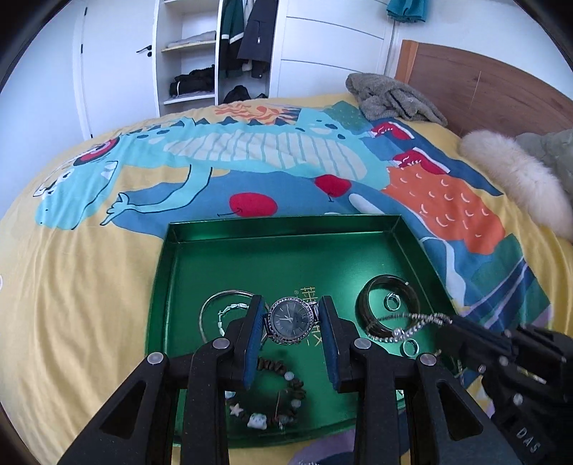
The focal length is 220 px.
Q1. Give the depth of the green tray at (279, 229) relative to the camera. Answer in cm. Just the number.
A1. 26.0

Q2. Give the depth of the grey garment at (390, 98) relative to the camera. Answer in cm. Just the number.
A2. 52.8

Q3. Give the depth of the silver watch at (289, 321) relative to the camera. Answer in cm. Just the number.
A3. 10.8

